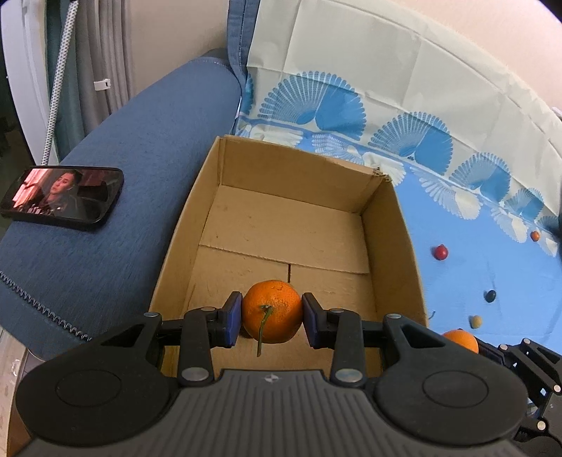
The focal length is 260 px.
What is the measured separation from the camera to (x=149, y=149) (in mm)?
294

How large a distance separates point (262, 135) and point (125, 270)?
49.5 centimetres

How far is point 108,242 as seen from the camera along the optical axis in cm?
21.3

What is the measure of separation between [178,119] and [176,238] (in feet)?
0.70

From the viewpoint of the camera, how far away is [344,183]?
1.357 feet

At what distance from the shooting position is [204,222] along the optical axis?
0.38m

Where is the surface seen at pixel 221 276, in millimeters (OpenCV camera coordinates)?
(-70, 54, 342)

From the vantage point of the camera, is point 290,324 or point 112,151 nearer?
point 290,324

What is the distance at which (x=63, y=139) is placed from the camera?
1.842 ft

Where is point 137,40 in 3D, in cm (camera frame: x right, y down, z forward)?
(-47.5, -67.9, 62.6)

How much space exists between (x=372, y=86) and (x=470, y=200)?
0.45 m

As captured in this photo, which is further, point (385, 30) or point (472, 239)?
point (472, 239)

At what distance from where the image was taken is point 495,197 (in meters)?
0.65

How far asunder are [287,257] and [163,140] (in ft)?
0.80

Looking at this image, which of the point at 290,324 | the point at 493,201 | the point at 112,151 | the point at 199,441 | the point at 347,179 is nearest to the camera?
the point at 199,441

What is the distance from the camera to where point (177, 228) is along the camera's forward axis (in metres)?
0.25

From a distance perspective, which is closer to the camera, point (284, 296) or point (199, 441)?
point (199, 441)

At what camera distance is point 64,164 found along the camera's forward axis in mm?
238

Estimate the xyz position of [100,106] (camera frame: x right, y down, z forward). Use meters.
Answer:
(-0.501, -0.373, 0.566)

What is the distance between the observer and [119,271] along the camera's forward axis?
0.710 feet

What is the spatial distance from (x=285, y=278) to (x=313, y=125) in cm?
43.3

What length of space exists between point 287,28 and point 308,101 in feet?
0.64

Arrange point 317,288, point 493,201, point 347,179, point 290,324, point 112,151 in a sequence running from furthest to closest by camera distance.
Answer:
point 493,201 → point 347,179 → point 317,288 → point 112,151 → point 290,324
